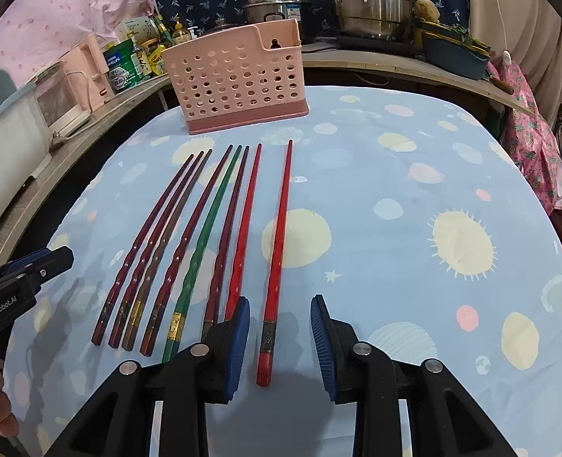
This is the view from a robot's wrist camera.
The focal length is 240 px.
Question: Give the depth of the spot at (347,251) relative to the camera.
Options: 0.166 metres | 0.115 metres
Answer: 0.166 metres

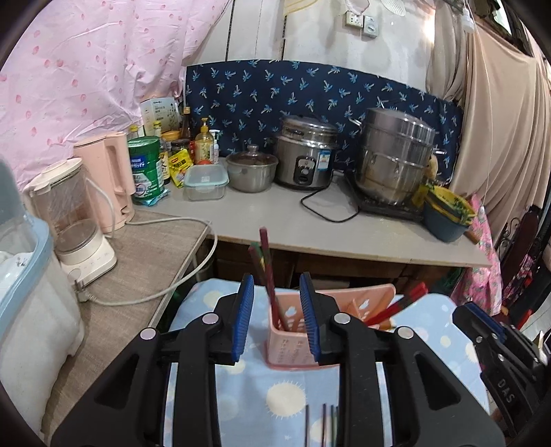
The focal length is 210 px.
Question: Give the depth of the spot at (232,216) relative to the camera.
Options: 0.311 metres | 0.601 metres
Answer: 0.601 metres

